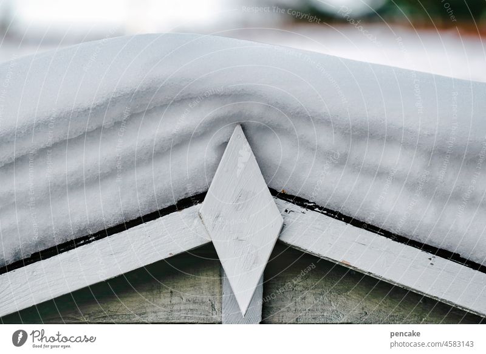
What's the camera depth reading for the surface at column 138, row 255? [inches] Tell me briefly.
About 45.0 inches from the camera.

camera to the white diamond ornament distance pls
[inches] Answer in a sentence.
It's about 44.5 inches away.

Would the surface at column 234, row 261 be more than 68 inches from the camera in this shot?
No.

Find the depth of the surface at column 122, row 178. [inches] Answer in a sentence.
I'd say 45.5 inches.

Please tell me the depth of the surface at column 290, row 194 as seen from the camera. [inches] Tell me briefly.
46.4 inches or so.

